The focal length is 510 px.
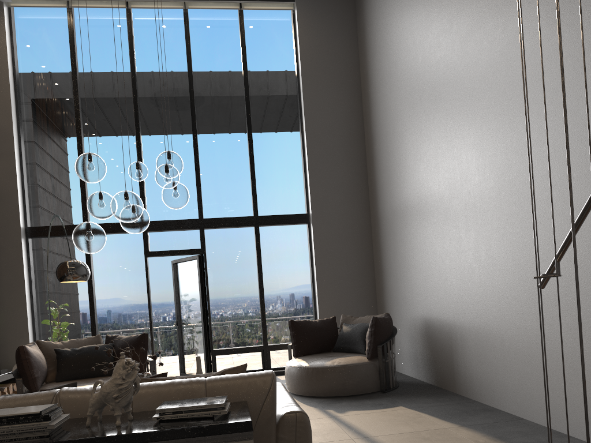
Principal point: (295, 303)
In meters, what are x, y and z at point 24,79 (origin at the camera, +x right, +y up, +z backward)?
(-4.06, 3.37, -7.58)

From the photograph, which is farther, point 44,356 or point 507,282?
point 44,356

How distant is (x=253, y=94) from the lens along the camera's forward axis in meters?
8.07

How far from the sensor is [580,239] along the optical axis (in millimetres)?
3460

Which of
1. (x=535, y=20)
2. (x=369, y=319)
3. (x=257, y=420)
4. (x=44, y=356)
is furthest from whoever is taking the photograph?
(x=369, y=319)

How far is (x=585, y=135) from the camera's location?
132 inches

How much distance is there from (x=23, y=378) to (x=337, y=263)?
467 centimetres

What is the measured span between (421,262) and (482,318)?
1.54 meters

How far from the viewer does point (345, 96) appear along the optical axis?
802cm

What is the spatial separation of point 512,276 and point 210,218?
4896mm

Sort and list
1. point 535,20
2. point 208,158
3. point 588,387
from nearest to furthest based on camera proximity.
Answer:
point 588,387, point 535,20, point 208,158

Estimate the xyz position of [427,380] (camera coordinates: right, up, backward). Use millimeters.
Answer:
(1642, -958, -6261)

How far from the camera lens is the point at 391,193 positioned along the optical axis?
23.1 feet

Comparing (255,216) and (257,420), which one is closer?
(257,420)

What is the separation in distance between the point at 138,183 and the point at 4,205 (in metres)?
1.90

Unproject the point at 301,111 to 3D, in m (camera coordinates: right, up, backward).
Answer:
(0.10, 3.08, -8.08)

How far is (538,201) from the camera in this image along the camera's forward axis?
12.7ft

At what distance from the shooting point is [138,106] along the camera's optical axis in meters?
7.79

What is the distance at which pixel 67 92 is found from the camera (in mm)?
7661

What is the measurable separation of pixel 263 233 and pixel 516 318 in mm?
4668

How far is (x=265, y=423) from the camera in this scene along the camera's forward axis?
7.59ft

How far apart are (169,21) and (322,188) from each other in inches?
139

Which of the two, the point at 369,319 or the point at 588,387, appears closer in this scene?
the point at 588,387
